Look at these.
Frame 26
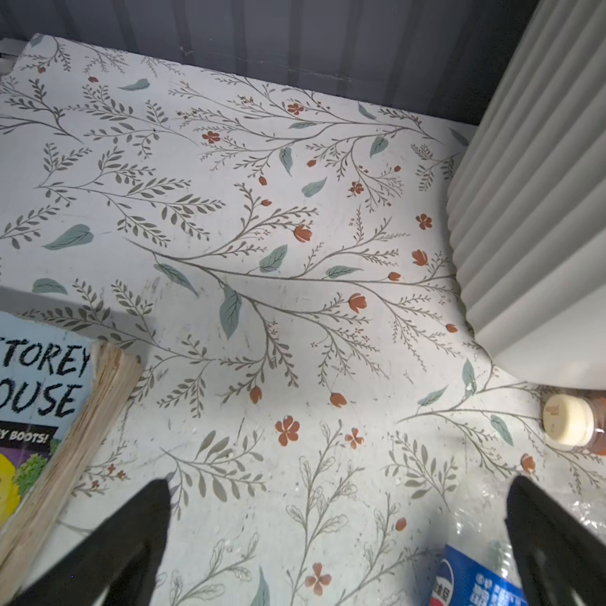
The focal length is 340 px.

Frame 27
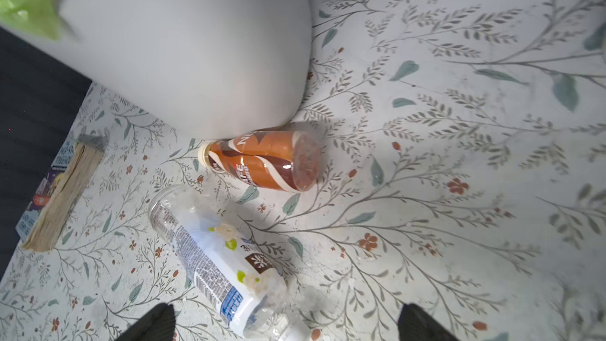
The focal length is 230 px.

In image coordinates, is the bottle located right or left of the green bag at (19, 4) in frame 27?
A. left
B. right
B.
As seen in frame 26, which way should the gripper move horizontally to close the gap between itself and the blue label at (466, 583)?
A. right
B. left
A.
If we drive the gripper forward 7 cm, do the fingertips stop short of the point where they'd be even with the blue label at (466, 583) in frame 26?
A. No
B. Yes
A.
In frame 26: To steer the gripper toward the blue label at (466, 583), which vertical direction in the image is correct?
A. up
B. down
B.
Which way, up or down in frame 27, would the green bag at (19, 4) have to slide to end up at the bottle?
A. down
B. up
A.
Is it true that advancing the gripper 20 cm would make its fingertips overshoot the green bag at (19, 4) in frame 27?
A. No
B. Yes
B.
